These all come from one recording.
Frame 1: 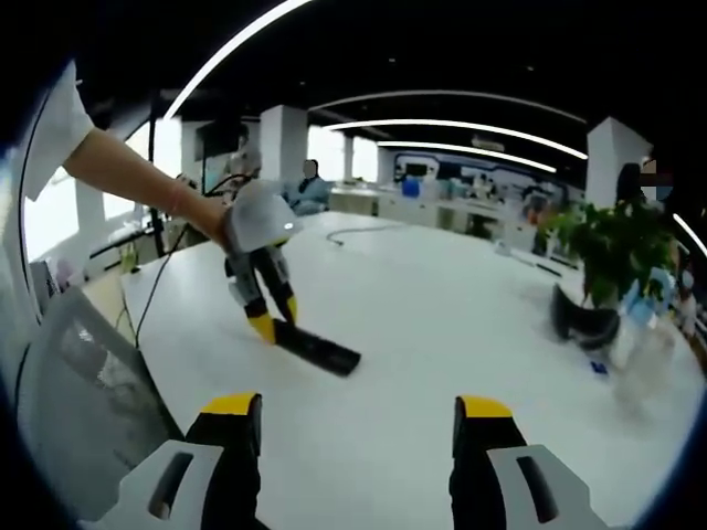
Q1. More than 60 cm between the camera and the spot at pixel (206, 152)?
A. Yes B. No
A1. A. Yes

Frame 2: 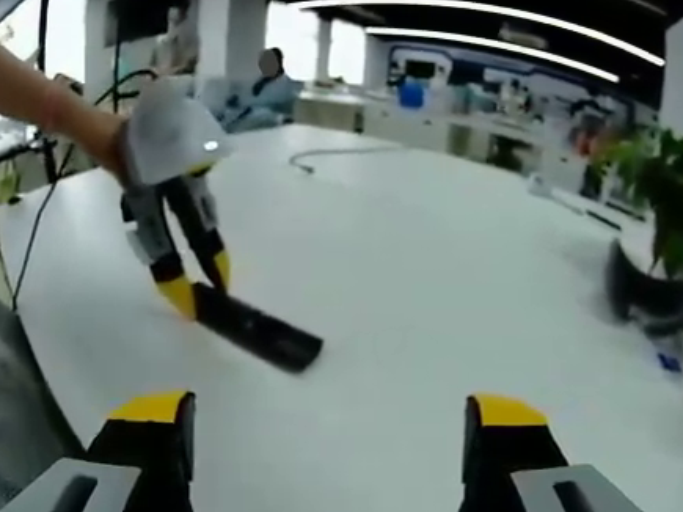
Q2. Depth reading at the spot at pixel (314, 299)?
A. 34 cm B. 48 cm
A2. A. 34 cm

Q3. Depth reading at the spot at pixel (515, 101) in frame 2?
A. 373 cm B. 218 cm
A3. A. 373 cm

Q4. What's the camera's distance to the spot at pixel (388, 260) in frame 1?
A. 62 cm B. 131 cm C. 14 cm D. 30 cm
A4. A. 62 cm

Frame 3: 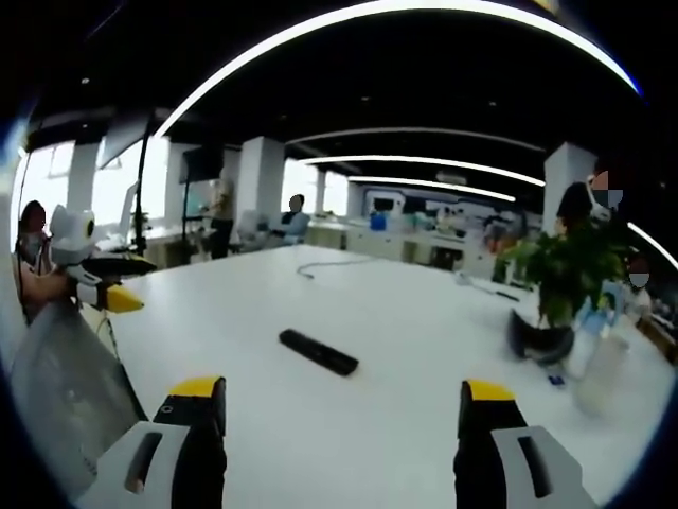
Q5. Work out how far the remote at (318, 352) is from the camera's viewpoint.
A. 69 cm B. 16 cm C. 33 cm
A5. C. 33 cm

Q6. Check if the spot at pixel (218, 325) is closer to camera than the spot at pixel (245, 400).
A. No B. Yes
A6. A. No

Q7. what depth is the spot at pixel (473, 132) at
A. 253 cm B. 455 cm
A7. A. 253 cm

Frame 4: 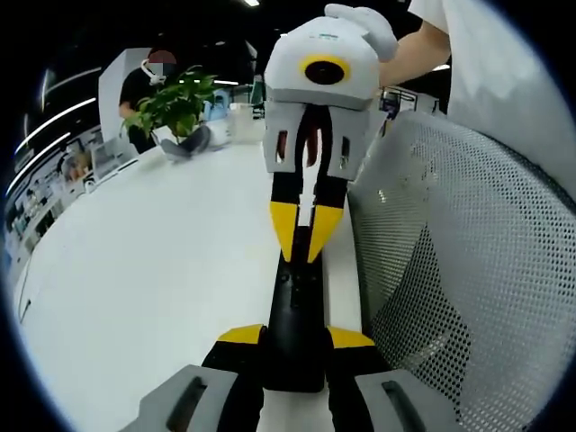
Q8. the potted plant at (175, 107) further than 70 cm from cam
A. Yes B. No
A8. B. No

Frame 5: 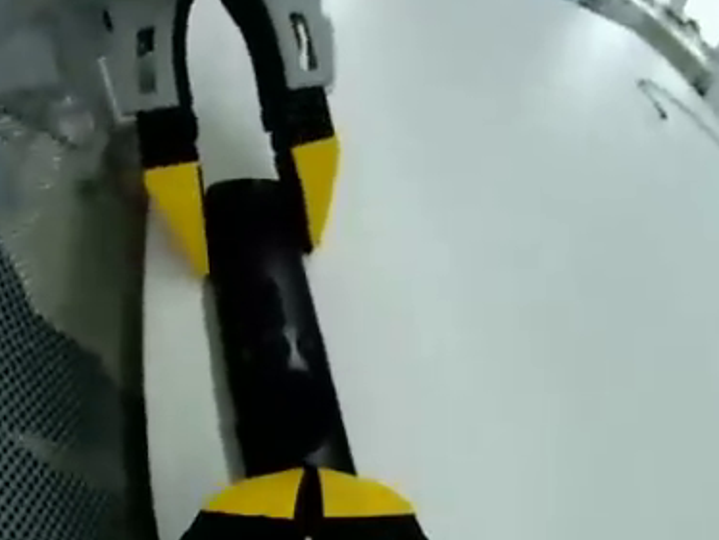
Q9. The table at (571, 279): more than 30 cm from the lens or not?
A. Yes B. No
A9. B. No

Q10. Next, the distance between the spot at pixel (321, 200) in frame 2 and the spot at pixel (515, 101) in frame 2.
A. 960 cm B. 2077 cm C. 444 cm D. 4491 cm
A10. C. 444 cm

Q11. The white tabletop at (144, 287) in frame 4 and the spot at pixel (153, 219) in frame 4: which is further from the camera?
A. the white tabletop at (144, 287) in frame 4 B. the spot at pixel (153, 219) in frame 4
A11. B. the spot at pixel (153, 219) in frame 4

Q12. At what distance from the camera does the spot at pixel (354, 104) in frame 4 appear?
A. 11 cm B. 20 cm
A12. A. 11 cm

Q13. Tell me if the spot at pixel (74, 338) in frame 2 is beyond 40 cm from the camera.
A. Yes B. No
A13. B. No

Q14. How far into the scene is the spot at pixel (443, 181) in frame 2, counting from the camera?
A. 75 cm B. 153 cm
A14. A. 75 cm

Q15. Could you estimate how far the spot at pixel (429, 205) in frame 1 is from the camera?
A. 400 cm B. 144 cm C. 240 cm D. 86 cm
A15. C. 240 cm

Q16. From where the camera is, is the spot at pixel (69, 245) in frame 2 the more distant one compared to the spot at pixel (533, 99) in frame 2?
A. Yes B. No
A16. B. No

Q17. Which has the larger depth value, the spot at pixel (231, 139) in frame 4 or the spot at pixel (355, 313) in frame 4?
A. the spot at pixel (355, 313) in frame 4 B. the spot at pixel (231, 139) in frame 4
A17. B. the spot at pixel (231, 139) in frame 4

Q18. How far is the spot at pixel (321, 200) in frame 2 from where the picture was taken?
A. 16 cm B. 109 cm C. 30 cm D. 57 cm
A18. D. 57 cm

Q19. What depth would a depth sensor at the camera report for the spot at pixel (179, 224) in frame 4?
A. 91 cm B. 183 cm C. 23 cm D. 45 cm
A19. C. 23 cm

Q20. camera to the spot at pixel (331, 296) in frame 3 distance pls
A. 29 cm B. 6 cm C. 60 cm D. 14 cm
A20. C. 60 cm

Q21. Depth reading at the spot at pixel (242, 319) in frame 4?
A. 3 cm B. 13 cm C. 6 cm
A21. B. 13 cm

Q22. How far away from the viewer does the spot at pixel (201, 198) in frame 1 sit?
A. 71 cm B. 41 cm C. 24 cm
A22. C. 24 cm

